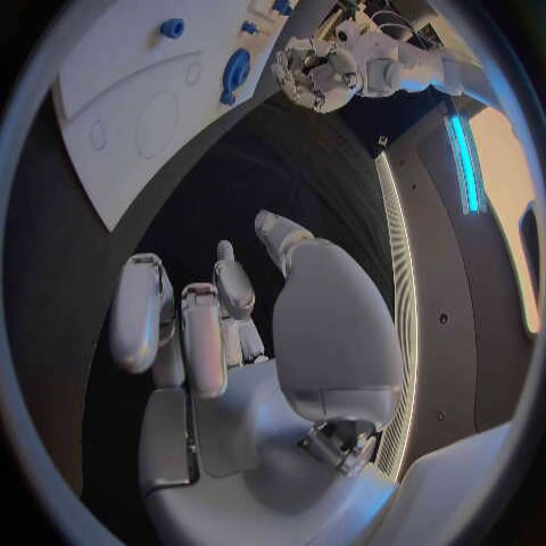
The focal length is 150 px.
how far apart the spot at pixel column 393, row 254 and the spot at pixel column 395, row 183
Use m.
roughly 0.939 m
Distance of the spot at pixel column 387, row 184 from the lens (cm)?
roughly 186.2 cm
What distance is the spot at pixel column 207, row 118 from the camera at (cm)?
roughly 19.5 cm
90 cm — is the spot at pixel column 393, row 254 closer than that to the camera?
no
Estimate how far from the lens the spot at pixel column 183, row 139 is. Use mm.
roughly 170 mm
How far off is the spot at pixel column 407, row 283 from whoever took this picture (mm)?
roughly 1373 mm
